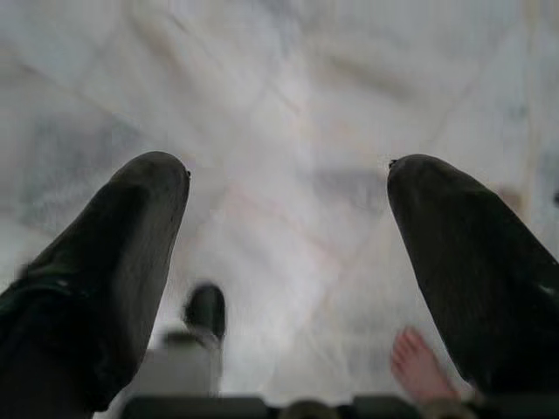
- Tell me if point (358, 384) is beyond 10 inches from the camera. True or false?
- true
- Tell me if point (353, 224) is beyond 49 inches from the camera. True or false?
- false
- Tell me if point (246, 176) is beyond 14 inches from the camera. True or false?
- true
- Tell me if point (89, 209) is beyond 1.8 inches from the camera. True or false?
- true
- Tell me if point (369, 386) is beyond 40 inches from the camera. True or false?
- false
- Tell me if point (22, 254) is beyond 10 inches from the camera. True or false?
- true
